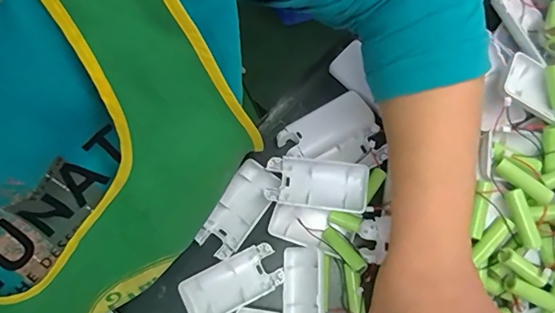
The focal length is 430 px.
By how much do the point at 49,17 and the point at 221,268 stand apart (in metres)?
0.278

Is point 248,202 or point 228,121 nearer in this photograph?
point 228,121

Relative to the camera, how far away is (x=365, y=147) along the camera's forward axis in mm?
436

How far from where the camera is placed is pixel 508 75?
14.41 inches

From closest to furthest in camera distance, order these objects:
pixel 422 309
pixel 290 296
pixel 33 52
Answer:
pixel 33 52
pixel 422 309
pixel 290 296

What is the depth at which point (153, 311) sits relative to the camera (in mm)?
411

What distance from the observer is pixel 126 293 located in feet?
1.112

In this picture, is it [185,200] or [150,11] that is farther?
[185,200]

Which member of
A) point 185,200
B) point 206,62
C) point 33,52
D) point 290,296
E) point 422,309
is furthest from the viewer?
point 290,296

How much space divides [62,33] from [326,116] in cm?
26.8

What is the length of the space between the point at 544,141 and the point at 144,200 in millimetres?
331

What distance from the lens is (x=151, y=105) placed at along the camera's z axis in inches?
10.59

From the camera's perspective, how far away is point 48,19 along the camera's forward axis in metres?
0.205

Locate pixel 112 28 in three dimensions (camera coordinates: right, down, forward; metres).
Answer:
(-0.087, -0.067, 0.225)

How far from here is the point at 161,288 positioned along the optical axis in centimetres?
41.5

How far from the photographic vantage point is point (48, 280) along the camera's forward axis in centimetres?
25.8

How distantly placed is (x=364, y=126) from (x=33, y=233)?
297 mm

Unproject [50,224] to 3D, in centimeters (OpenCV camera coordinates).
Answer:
(-14.6, 4.4, 27.7)

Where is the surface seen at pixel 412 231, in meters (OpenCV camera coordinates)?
(0.092, 0.051, 0.294)

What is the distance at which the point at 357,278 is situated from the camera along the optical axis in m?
0.395

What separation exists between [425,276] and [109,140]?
0.229 metres

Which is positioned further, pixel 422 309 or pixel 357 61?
pixel 357 61

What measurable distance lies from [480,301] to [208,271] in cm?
23.7
